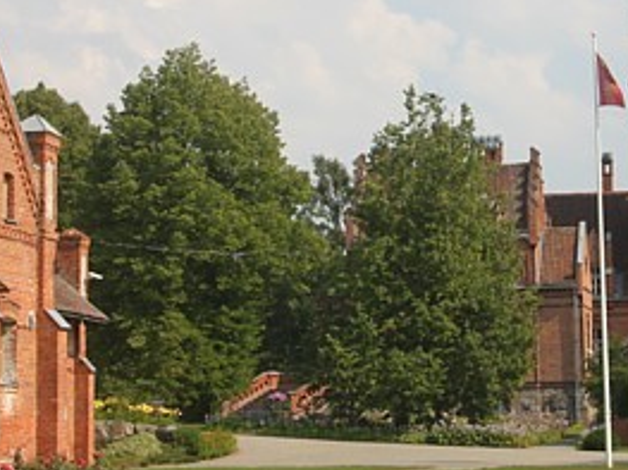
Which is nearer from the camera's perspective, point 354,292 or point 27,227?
point 27,227

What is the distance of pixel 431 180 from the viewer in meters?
65.8

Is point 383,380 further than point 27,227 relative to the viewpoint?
Yes

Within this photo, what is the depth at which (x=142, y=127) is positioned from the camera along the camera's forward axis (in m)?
65.7

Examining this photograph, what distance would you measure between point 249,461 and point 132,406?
46.2 feet

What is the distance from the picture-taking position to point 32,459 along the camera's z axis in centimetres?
3589

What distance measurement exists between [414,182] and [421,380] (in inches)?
315

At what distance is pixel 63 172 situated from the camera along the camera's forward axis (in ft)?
244

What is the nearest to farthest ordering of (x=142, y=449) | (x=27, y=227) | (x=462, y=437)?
(x=27, y=227), (x=142, y=449), (x=462, y=437)

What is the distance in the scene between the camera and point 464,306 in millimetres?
64603

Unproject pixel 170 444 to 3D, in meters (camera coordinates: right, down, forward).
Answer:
(-3.77, 5.57, 46.17)

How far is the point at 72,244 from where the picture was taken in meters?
43.2

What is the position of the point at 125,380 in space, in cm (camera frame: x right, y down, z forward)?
(-687, 533, 6388)

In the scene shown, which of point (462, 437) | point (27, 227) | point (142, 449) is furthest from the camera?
point (462, 437)

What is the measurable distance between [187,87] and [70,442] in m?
31.5

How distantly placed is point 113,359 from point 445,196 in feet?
45.5

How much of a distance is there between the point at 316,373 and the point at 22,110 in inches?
800

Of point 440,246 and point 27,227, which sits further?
point 440,246

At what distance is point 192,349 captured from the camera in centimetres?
6445

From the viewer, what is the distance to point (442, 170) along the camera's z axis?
66032 mm

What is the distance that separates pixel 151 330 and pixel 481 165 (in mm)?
14370

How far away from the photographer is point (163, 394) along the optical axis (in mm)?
63636

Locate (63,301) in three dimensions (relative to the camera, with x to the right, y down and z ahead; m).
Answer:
(-5.72, 1.52, 40.01)
